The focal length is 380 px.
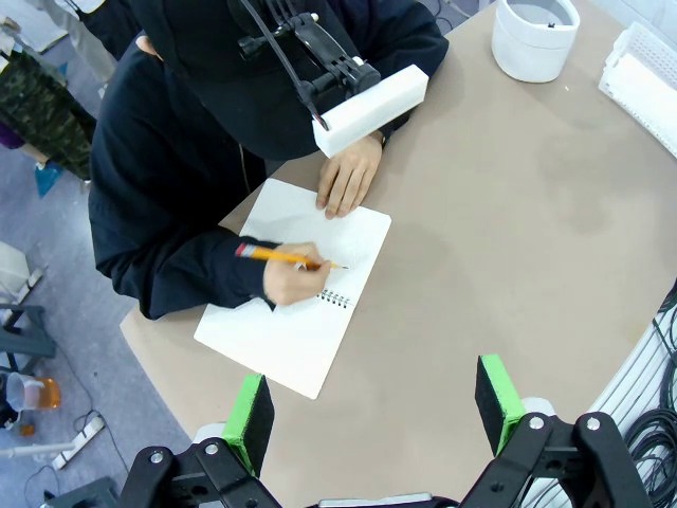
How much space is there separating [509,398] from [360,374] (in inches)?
16.30

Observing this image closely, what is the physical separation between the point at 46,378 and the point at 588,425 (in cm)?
217.8

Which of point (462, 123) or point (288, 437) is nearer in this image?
point (288, 437)

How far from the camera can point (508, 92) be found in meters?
0.567

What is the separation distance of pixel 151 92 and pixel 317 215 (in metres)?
0.302

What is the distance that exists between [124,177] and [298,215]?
0.265 meters

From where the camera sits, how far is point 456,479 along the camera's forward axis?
0.439 metres

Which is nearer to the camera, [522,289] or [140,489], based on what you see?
[140,489]

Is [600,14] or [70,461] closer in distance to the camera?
[600,14]

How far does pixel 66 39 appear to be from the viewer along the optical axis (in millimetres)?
2336

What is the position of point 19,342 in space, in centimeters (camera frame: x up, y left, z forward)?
(-40.1, 154.0, 136.0)

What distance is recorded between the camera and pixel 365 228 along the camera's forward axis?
1.796ft

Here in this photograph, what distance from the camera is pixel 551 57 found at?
499 millimetres

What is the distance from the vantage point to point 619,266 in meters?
0.468

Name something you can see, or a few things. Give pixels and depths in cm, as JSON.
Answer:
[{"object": "open spiral notebook", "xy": [286, 323], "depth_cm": 53.1}, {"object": "white slatted basket", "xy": [644, 75], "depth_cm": 53.0}]

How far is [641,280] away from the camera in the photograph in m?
0.456

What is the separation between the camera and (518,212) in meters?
0.516

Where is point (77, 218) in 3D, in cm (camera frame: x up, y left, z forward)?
(22.3, 141.5, 174.3)
